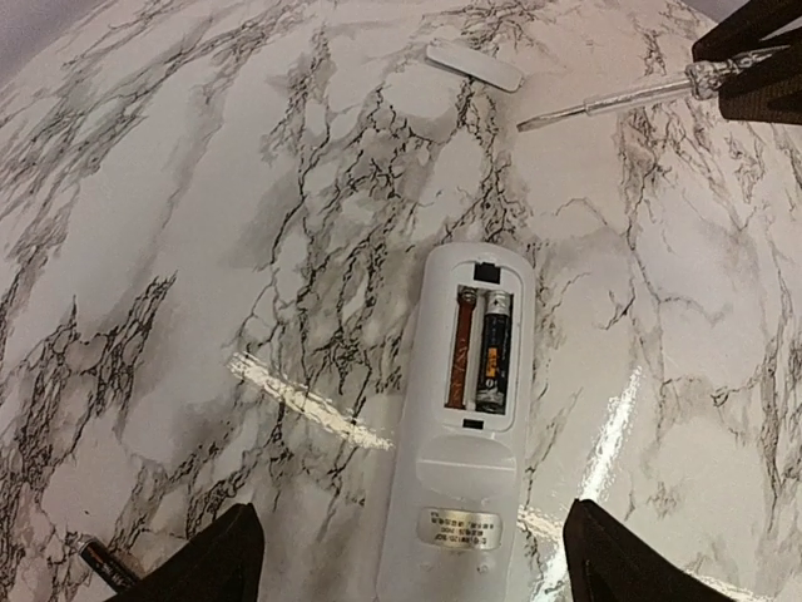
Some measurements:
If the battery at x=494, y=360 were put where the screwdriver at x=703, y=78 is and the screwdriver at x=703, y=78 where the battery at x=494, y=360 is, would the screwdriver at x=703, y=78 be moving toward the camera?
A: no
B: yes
A
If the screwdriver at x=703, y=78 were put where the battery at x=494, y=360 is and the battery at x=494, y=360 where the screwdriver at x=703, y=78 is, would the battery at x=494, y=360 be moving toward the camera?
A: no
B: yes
B
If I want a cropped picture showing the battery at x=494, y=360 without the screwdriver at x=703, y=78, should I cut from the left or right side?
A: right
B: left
A
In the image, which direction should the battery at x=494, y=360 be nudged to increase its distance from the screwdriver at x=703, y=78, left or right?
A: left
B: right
A
